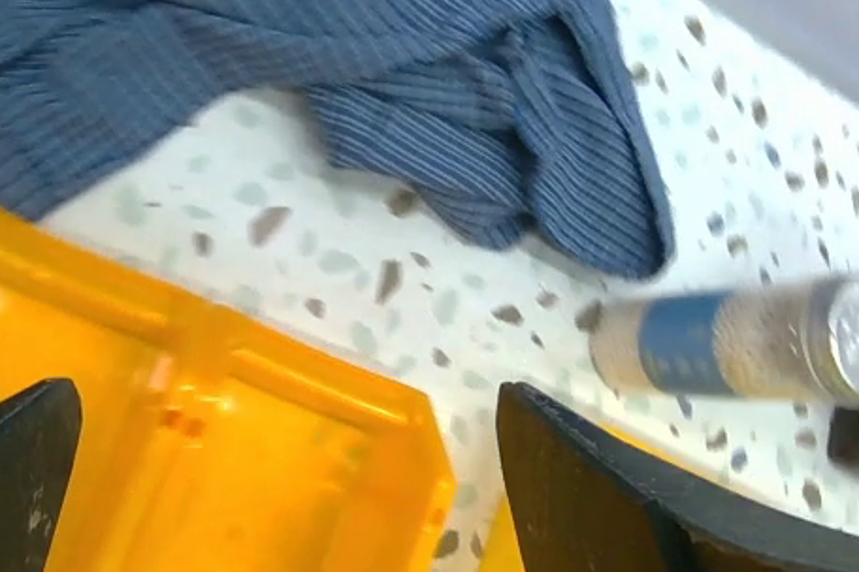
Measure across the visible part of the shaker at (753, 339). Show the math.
Physical size ≈ 5.6 cm
Opposite edges: (749, 399), (757, 287)
Size in the image = √((757 - 749)² + (399 - 287)²) = 112 px
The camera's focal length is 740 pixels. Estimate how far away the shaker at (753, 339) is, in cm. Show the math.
Distance = focal length · physical size / size in the image = 740 · 5.6 / 112 = 37.0 cm
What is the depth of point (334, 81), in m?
0.354
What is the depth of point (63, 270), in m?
0.307
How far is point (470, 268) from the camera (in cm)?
42.4
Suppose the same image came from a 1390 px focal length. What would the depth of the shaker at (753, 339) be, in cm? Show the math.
Distance = focal length · physical size / size in the image = 1390 · 5.6 / 112 = 69.5 cm
